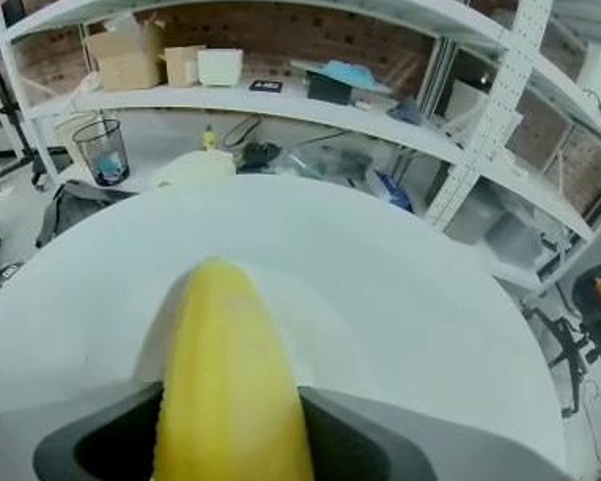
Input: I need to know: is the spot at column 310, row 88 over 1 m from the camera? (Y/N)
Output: N
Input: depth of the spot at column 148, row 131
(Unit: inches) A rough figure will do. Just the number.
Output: 49
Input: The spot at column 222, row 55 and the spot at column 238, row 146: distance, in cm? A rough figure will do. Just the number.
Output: 55
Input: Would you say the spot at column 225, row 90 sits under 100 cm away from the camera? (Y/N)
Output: Y
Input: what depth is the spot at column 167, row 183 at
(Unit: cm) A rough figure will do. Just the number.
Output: 62
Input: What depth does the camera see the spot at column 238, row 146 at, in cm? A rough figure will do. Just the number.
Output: 120
